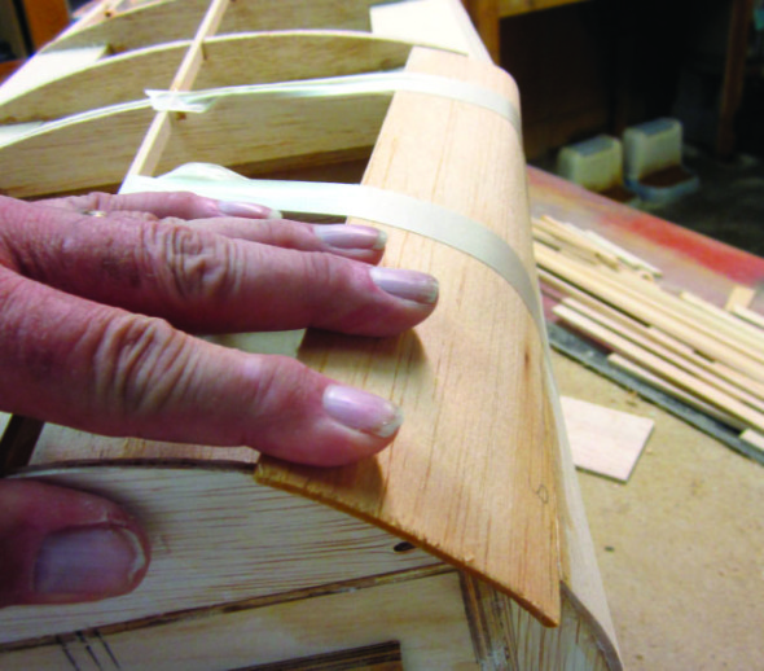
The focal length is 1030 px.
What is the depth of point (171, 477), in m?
0.230
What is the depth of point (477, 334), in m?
0.267
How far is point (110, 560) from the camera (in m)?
0.233
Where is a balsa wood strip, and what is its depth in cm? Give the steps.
Pixel: (456, 360)
Edge pixels: (440, 53), (464, 566)
Span in the image = sqrt((464 - 440)**2 + (566 - 53)**2) = 514 px
True span ~ 12.5 cm
Depth = focal length * true span / span in the image = 1030 * 12.5 / 514 = 25.0 cm
